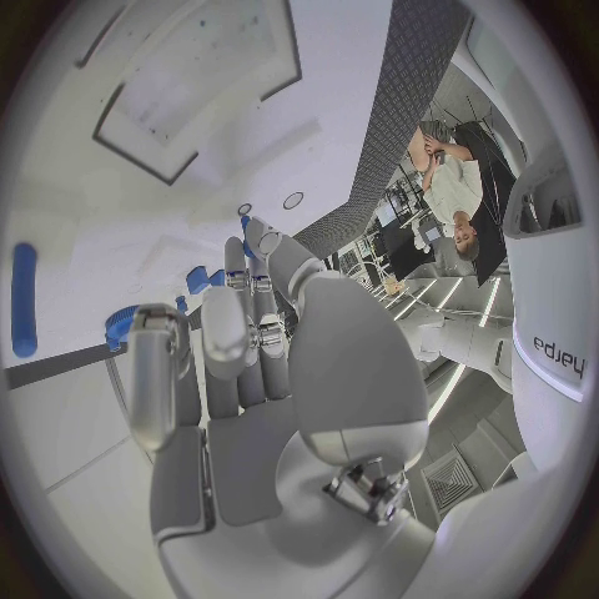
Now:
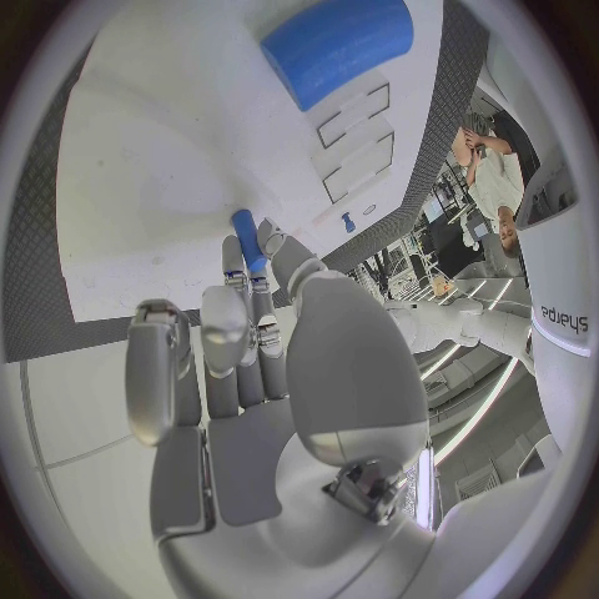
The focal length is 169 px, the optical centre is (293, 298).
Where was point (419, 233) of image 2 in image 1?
[372, 237]
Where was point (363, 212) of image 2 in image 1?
[284, 205]
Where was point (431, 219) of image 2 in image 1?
[383, 223]
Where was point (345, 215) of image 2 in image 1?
[246, 210]
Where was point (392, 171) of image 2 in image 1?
[327, 130]
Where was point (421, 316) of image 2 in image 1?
hidden
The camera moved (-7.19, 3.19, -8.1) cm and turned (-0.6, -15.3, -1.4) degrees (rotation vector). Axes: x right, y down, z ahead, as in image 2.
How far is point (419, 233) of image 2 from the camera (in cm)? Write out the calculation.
Same point in image 1: (372, 237)
Lens distortion: too large to triangulate
Depth ≈ 251.1 cm
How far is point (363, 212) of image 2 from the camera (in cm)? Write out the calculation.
Same point in image 1: (284, 205)
Lens distortion: too large to triangulate
Depth ≈ 23.7 cm
